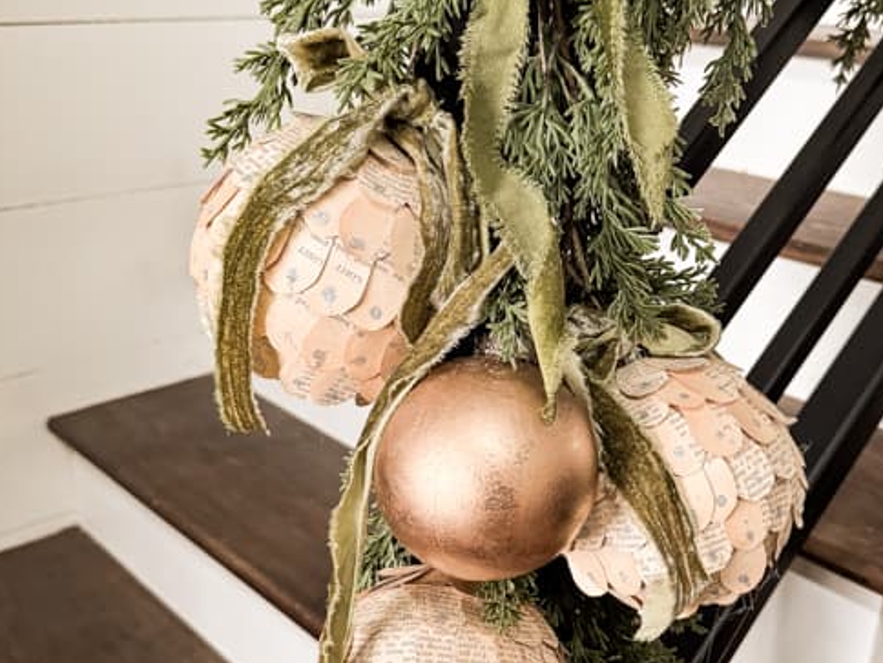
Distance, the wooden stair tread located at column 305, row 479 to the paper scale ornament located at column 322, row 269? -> 91.1 centimeters
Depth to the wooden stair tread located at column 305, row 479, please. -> 152.4 centimeters
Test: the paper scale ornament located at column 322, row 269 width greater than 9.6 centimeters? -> Yes
